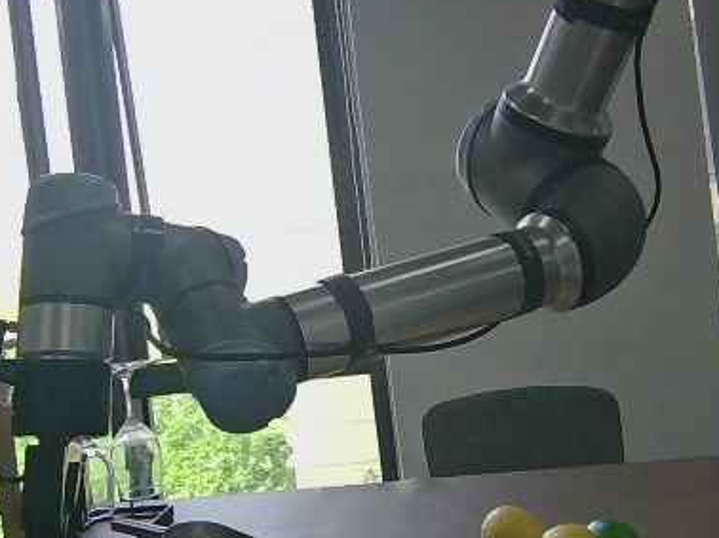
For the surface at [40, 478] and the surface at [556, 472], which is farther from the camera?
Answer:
surface at [556, 472]
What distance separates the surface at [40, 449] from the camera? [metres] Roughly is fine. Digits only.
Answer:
0.6
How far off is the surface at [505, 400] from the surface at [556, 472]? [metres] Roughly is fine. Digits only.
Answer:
0.6
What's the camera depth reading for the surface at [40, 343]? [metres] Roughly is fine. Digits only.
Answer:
0.6
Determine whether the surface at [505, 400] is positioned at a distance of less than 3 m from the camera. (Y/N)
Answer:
Y.
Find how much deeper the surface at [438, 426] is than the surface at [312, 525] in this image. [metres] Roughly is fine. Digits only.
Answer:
0.7
